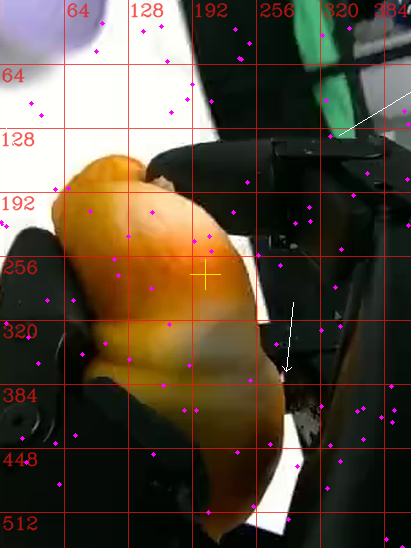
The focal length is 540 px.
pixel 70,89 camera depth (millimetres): 281
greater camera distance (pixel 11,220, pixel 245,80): pixel 245,80
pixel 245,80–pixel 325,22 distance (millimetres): 274
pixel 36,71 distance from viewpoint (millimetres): 254
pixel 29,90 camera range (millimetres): 246
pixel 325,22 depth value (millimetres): 876
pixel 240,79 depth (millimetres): 725
